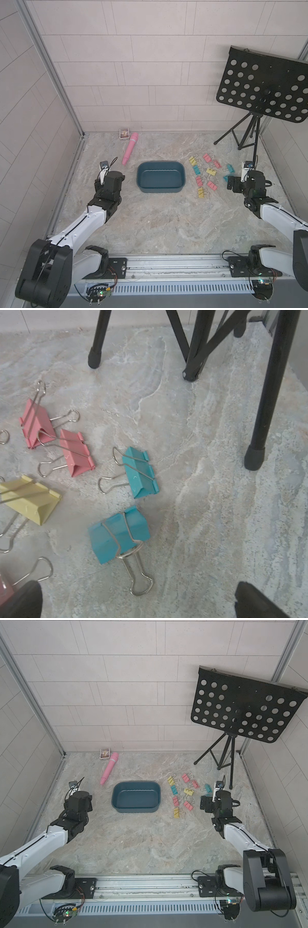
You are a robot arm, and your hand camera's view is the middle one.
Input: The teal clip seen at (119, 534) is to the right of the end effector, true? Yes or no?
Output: no
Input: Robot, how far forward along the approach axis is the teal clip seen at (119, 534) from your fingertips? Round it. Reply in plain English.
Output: It's 7 centimetres.
